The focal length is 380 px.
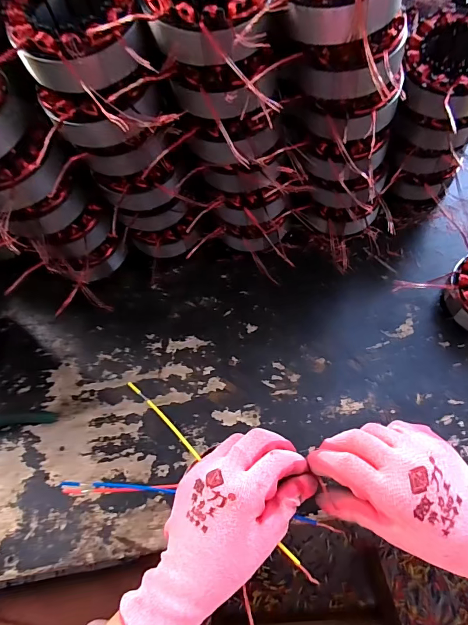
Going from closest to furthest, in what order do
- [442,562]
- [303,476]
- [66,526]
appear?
1. [442,562]
2. [303,476]
3. [66,526]

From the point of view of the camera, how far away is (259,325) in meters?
0.41

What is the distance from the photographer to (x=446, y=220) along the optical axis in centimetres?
43.2

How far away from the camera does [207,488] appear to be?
252mm

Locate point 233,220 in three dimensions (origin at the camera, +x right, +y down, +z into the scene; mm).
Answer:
(1, -93, 416)

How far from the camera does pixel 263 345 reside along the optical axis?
15.63 inches

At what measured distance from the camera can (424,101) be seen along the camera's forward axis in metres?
0.34

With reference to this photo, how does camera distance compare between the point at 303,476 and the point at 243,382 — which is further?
the point at 243,382

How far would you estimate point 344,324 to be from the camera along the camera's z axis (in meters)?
0.40

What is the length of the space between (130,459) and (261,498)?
16.0 cm

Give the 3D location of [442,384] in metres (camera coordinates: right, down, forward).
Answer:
(0.204, 0.071, 0.353)

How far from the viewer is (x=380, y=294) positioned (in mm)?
409

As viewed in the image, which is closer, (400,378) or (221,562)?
(221,562)

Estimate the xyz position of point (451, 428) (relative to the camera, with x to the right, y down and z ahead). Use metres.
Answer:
(0.203, 0.109, 0.332)

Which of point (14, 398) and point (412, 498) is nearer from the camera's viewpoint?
point (412, 498)

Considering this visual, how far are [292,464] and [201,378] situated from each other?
0.15 metres

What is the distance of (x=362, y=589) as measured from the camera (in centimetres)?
71.7

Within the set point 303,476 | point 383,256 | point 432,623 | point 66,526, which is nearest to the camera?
point 303,476

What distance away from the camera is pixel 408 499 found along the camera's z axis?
0.722ft

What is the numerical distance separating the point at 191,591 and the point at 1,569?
0.20 meters

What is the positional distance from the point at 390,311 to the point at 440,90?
0.19 metres

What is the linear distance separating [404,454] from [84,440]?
0.29 metres

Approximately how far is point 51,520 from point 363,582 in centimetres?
69.6
